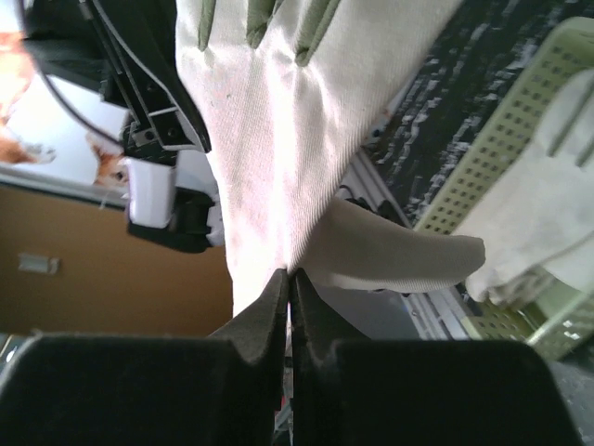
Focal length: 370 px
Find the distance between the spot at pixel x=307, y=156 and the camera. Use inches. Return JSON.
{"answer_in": 5.4}

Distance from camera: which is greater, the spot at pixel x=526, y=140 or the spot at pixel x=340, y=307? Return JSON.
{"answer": "spot at pixel x=340, y=307"}

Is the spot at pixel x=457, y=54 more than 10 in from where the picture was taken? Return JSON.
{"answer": true}

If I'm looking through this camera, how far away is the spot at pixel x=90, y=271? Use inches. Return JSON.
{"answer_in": 42.8}

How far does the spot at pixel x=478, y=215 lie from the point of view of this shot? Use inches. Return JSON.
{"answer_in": 18.0}

